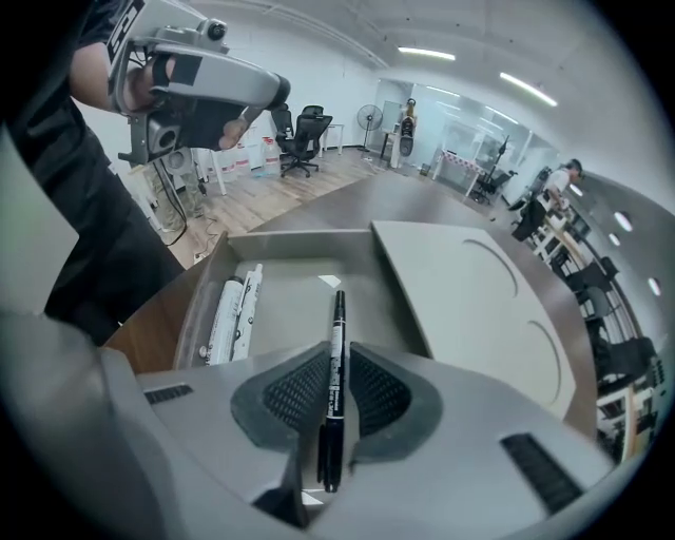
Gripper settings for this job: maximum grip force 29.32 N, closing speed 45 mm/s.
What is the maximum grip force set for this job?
29.32 N
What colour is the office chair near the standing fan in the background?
The office chair is black.
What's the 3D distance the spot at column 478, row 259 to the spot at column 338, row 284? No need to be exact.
147mm
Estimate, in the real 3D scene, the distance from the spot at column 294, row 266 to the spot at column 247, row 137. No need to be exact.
3167mm
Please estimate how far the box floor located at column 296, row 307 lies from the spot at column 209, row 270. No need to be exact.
77mm
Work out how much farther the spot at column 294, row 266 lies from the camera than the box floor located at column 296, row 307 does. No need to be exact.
26mm
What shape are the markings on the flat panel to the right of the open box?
They are curved, like arcs of a circle.
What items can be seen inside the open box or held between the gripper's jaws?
A dark marker pen, white pen-like tubes and a small white scrap.
